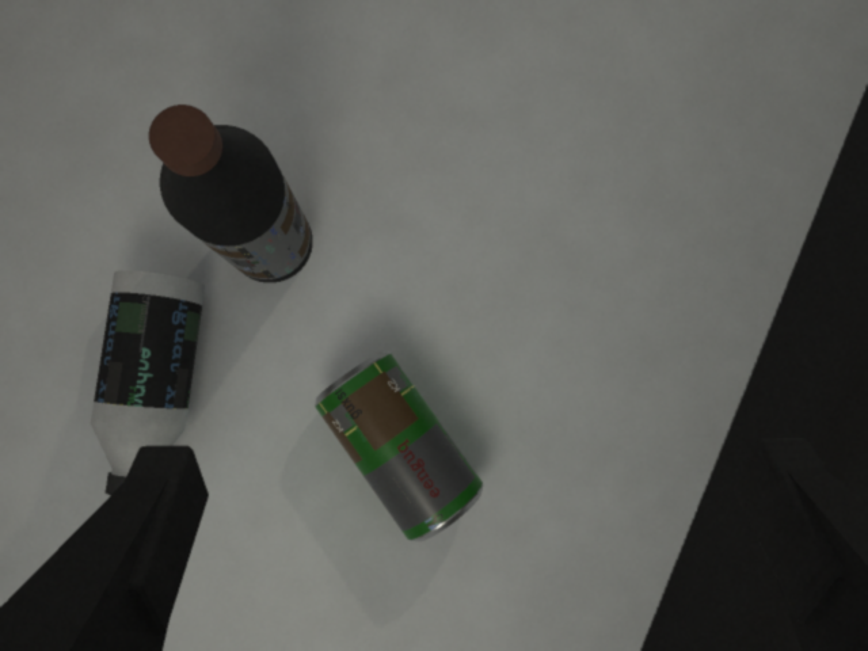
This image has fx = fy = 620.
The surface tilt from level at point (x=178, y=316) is 50°.
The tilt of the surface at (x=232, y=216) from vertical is 26°.
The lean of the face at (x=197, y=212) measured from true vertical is 26°.
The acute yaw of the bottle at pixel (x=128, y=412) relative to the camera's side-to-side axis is 85°.
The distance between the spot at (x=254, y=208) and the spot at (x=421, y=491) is 20.7 cm.
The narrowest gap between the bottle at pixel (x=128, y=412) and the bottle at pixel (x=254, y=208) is 2.4 cm.
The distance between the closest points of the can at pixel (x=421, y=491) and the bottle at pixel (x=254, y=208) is 9.1 cm.
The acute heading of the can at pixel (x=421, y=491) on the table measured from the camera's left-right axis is 54°.
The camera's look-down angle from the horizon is 83°.
